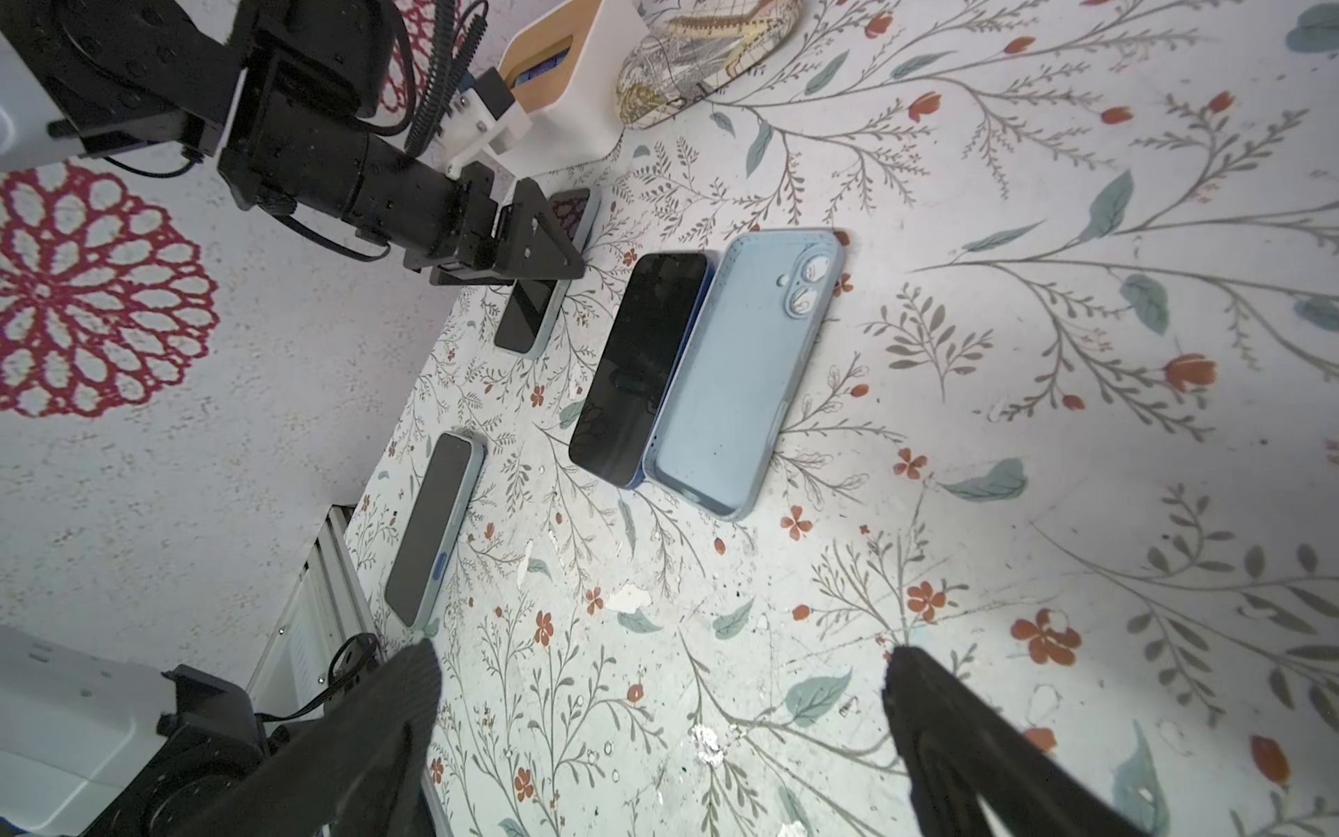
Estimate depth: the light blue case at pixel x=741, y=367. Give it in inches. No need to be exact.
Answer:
Estimated at 10 inches.
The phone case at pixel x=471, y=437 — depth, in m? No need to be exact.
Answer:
Its depth is about 0.42 metres.
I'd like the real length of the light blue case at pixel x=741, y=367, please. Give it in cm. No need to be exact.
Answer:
15 centimetres or so.
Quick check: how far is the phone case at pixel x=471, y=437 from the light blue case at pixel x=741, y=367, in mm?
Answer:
approx 274 millimetres
